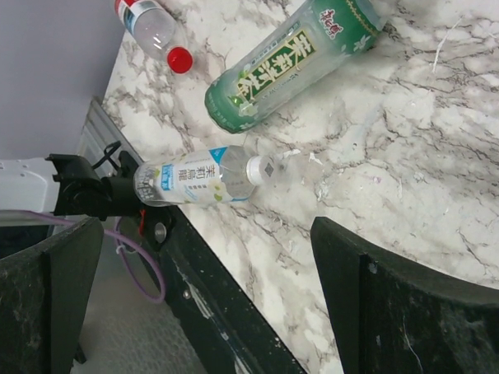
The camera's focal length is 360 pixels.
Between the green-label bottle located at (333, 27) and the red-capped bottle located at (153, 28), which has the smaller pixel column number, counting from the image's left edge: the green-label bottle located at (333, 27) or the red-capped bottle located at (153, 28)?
the red-capped bottle

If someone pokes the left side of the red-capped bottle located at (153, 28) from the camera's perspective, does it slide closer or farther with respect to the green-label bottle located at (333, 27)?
closer

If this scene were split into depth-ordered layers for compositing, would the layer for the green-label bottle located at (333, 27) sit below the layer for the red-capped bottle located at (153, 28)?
no

